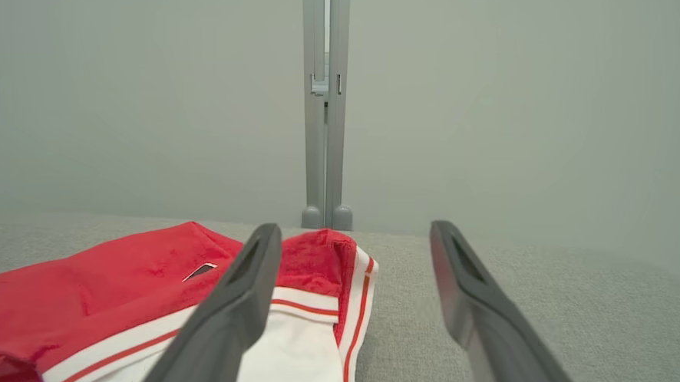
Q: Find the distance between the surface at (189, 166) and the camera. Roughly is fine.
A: 0.69 m
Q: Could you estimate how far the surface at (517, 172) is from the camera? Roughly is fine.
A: 0.69 m
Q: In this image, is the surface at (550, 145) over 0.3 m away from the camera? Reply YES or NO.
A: YES
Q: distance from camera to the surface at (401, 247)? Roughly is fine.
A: 0.40 m
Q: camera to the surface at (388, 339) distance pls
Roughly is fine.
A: 0.28 m
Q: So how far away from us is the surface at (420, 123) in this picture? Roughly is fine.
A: 0.65 m
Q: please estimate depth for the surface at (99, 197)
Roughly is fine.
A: 0.72 m
